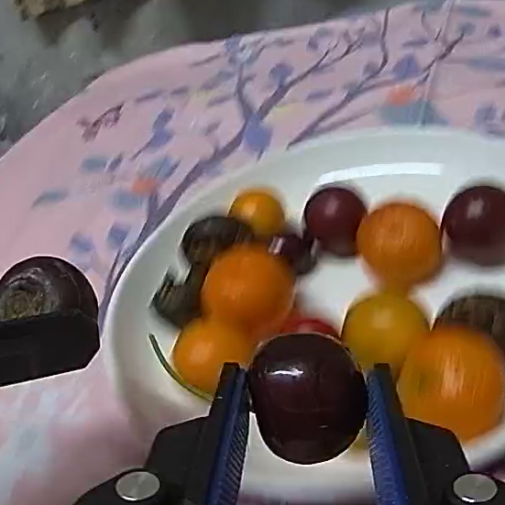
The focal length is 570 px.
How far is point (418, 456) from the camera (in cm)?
8.6
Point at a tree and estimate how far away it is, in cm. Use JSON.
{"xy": [283, 91], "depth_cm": 53.1}
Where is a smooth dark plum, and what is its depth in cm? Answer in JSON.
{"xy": [307, 410], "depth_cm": 11.1}
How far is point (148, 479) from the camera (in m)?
0.077
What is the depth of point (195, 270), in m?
0.298
